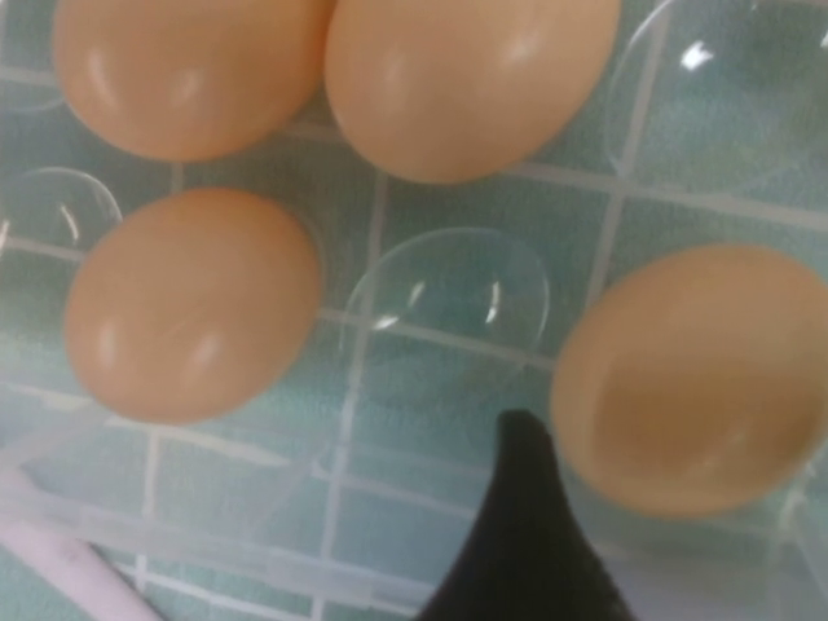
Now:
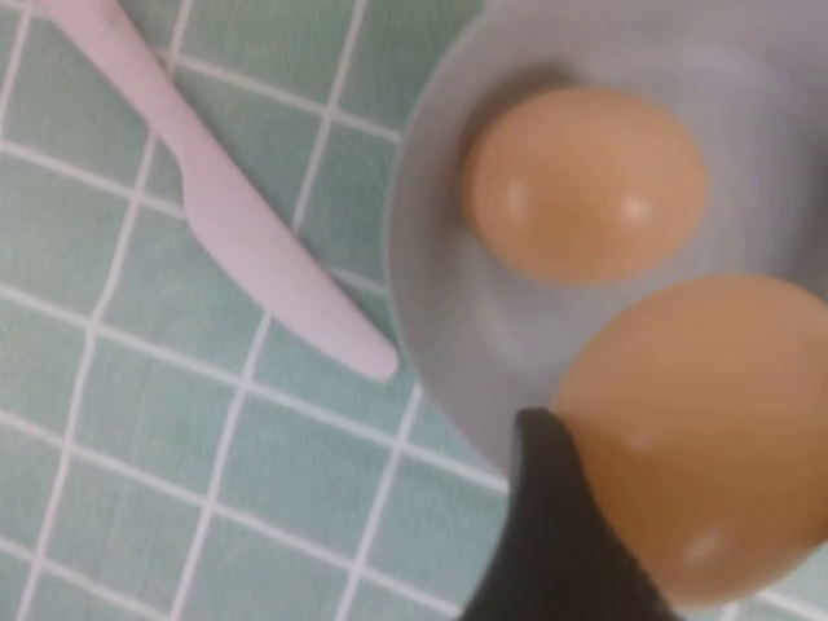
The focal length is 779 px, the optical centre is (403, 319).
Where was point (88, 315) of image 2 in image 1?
out of view
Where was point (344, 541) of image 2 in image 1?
out of view
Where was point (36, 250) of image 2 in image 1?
out of view
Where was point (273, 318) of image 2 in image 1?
out of view
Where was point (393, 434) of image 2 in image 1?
out of view
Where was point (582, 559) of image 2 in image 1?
on the gripper
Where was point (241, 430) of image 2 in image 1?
out of view
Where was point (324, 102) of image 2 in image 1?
[306, 610]
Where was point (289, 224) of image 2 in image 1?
out of view
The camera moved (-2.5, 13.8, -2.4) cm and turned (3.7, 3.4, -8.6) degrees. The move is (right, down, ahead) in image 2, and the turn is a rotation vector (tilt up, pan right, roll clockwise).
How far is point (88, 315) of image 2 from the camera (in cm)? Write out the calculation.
In image 1: out of view, so can't triangulate
Depth by eye: about 23.3 cm
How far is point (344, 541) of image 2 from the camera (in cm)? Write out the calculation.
In image 1: out of view, so can't triangulate
Depth by eye: about 22.6 cm
